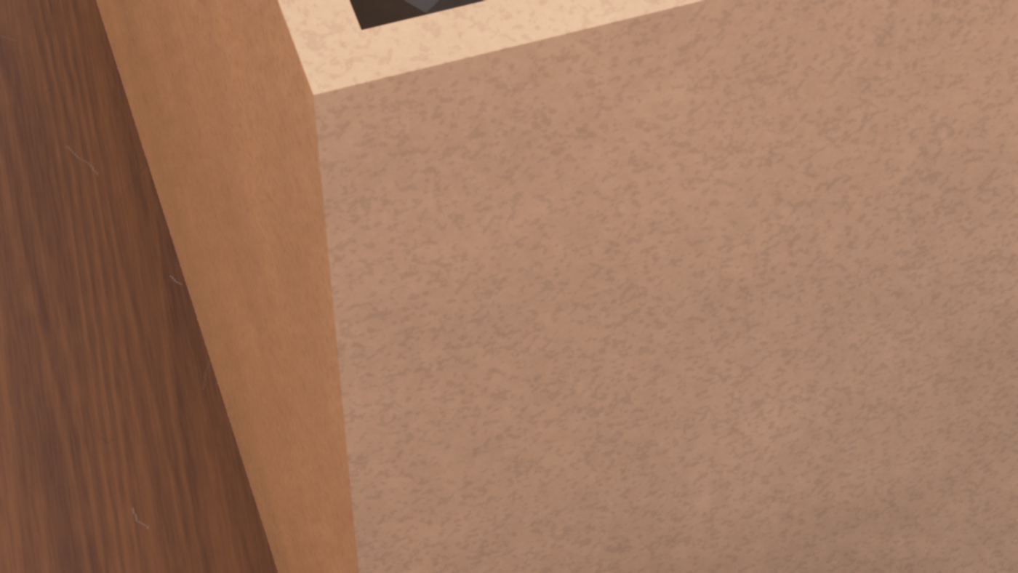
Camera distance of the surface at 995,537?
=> 16.6 in
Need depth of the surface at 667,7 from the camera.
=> 11.7 in
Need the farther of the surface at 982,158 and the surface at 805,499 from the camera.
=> The surface at 805,499
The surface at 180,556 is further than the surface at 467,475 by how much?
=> 6.0 in
